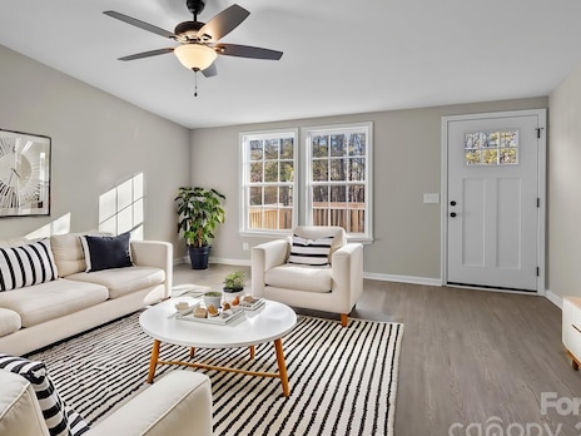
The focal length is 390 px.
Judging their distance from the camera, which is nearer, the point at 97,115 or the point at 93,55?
the point at 93,55

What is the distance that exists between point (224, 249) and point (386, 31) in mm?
4220

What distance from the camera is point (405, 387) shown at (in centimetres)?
245

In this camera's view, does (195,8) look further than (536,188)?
No

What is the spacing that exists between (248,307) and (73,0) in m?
2.64

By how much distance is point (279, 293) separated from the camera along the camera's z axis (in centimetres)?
368

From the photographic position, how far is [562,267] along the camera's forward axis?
13.4 feet

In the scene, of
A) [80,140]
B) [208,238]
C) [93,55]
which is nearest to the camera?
[93,55]

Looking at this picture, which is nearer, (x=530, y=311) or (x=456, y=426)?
(x=456, y=426)

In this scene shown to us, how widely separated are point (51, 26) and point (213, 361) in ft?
10.1

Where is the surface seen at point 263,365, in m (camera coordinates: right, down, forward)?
(-0.19, 0.99, 2.66)

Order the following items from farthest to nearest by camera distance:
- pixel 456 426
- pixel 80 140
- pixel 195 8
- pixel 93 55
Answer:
pixel 80 140 → pixel 93 55 → pixel 195 8 → pixel 456 426

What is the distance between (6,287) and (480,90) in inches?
194

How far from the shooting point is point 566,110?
3901 millimetres

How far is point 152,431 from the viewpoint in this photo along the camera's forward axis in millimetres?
961

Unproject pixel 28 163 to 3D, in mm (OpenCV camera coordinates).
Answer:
(-2646, -551, 3733)

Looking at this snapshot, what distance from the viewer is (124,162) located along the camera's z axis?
499 centimetres

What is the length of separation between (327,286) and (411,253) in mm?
2035

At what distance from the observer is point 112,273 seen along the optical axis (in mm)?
3569

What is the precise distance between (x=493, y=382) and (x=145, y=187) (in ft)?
15.2

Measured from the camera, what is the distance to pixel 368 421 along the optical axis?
2.08m

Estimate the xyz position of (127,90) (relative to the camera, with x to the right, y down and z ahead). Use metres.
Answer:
(-2.02, -1.57, 4.60)

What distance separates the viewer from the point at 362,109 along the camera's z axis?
16.7 feet
